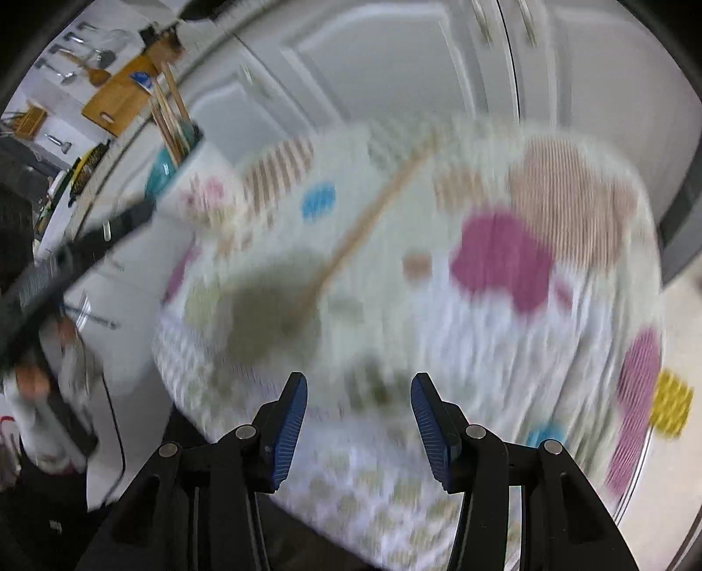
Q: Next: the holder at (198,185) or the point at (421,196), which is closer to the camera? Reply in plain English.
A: Looks like the point at (421,196).
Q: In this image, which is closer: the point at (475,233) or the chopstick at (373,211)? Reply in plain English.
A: Pretty sure it's the point at (475,233).
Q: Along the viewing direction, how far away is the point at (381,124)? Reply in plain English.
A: I'd estimate 247 mm.
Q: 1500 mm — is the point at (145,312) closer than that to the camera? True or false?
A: true
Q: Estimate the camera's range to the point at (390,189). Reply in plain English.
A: Around 213 mm.
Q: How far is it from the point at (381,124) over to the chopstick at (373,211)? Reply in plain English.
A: 130 mm or so.
